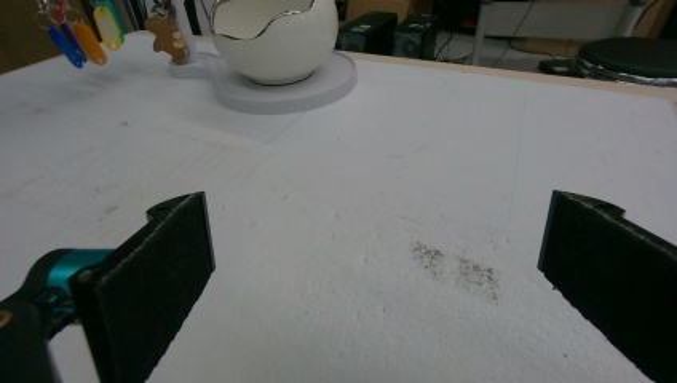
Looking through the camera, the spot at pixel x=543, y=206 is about nine inches away.
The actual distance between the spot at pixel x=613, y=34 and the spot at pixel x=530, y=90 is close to sixty-five inches.
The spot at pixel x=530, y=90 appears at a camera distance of fourteen inches.
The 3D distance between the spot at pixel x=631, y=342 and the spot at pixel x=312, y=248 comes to six inches.
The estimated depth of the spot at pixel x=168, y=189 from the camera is eleven inches.
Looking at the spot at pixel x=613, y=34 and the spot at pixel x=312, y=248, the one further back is the spot at pixel x=613, y=34.
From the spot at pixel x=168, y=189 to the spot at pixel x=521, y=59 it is ninety-two inches.
